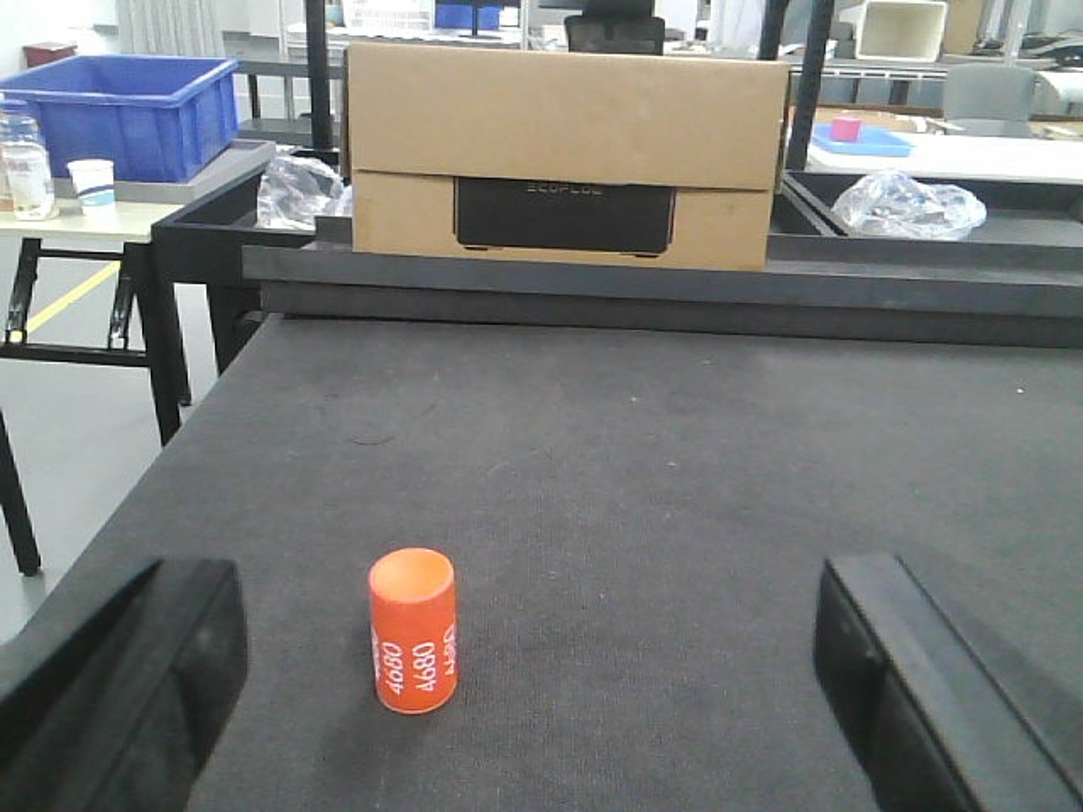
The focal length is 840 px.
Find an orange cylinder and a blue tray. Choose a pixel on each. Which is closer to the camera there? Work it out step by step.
Orange cylinder: at (412, 582), depth ~ 44.4 cm
Blue tray: at (874, 142), depth ~ 228.3 cm
Compare the depths: 44.4 < 228.3
Answer: orange cylinder
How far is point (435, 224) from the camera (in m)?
0.925
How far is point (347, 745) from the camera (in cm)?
44.3
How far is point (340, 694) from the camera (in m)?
0.473
